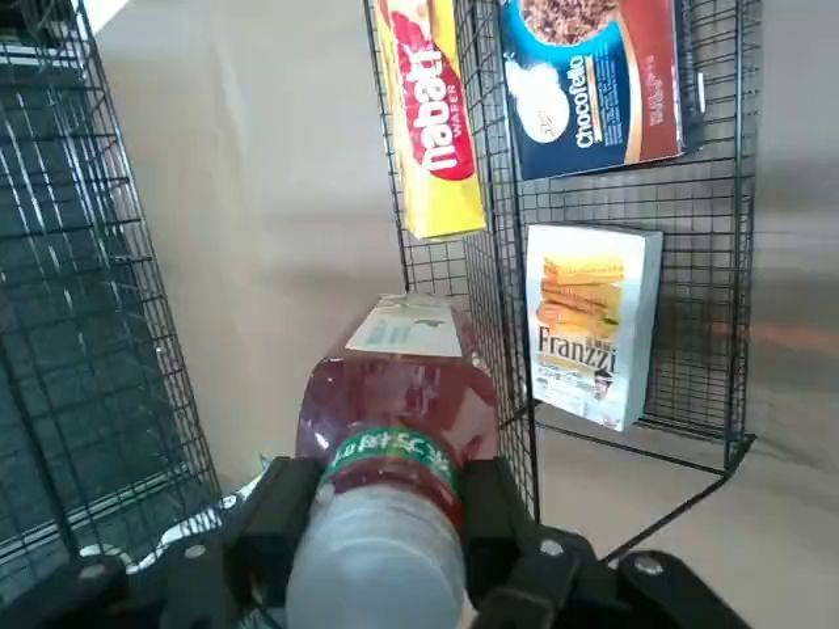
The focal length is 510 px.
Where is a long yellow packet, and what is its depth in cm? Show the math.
Pixel: (433, 138)
Endpoints: (394, 120), (465, 110)
Apparent size = √((465 - 394)² + (120 - 110)²) = 72 px
Actual size ≈ 3.7 cm
Distance from the camera = focal length · actual size / apparent size = 510 · 3.7 / 72 = 26.2 cm
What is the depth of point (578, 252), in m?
0.39
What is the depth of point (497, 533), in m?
0.11
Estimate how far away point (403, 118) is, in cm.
25.1
